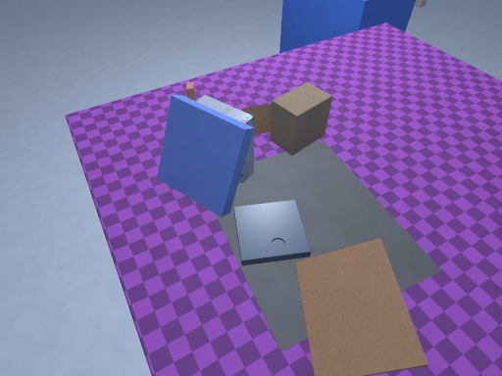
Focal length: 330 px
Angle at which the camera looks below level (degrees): 49°
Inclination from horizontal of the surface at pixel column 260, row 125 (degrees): 69°
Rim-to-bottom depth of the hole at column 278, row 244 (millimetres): 4 millimetres
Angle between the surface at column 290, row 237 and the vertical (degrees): 89°
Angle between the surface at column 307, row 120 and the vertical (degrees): 0°
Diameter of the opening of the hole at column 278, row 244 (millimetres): 22 millimetres
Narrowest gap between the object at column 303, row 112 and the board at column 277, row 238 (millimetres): 123 millimetres
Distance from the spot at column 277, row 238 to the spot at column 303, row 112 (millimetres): 232 millimetres
